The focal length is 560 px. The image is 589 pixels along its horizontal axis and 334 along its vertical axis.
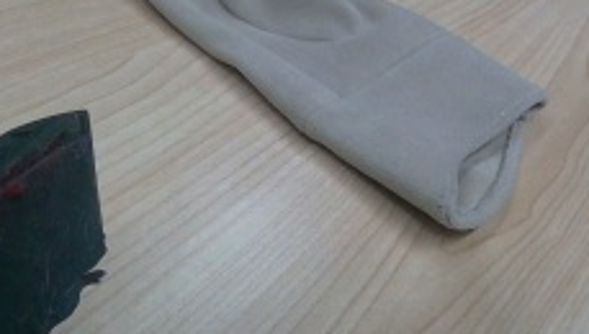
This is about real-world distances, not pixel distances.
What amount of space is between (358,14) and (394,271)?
0.120 m

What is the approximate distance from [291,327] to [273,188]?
44 mm

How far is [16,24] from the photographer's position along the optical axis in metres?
0.210

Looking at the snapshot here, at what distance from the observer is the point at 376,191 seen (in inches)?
6.74

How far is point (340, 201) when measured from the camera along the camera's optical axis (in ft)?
0.547

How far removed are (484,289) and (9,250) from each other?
0.121 meters

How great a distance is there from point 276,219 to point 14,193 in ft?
0.314

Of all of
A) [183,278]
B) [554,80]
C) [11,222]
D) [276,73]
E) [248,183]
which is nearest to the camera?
[11,222]

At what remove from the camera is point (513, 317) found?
14.6 cm

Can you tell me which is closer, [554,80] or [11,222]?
[11,222]

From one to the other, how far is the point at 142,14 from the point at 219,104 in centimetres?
6.4

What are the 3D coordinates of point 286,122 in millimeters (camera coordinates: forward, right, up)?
(189, -2, 16)

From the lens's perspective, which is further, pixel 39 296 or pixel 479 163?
pixel 479 163

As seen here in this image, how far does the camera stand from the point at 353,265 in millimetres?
151

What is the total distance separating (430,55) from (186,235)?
4.92 inches

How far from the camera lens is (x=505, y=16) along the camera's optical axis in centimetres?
25.8

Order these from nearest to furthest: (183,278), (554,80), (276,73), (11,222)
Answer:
(11,222) < (183,278) < (276,73) < (554,80)

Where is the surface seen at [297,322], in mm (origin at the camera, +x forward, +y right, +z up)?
(138, 1, -37)

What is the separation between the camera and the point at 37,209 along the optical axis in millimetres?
73

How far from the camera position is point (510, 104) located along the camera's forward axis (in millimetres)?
201

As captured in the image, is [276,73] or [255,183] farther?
[276,73]

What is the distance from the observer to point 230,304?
140mm

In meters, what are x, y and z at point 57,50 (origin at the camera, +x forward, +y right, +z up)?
(0.202, -0.086, 0.043)
